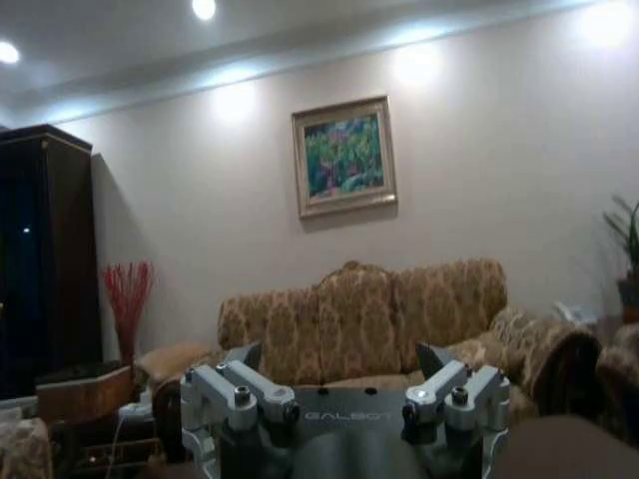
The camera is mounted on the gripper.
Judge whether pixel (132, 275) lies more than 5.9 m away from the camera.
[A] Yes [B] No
[B]

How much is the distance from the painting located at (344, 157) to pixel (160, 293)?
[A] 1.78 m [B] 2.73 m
[A]

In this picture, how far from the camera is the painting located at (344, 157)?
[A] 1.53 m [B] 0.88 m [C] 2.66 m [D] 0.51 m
[C]

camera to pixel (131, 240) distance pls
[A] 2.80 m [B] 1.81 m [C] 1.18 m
[A]

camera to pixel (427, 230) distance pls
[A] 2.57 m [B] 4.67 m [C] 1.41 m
[A]

